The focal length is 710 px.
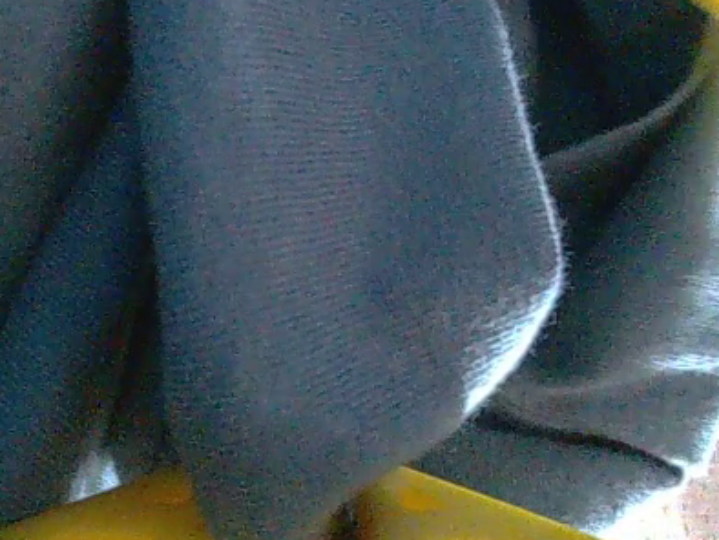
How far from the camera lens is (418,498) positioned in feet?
0.26

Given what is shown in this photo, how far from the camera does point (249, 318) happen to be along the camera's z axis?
2.57 inches

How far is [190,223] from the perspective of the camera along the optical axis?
0.07m

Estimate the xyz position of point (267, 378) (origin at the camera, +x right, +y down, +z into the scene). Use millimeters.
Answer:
(-8, 10, 64)

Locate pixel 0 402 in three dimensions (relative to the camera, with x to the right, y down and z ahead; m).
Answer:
(-0.039, 0.015, 0.075)

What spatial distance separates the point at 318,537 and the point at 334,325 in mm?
21

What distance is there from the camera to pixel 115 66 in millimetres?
89

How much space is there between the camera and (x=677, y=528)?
0.26 metres

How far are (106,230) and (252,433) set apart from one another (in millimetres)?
34

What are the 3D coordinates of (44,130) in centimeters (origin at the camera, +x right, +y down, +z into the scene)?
(-4.0, -1.8, 8.7)

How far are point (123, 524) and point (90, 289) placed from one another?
27mm

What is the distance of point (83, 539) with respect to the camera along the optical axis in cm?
7.0

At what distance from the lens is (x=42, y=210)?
0.09 m

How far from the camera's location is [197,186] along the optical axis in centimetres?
6.7

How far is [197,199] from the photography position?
0.07 metres
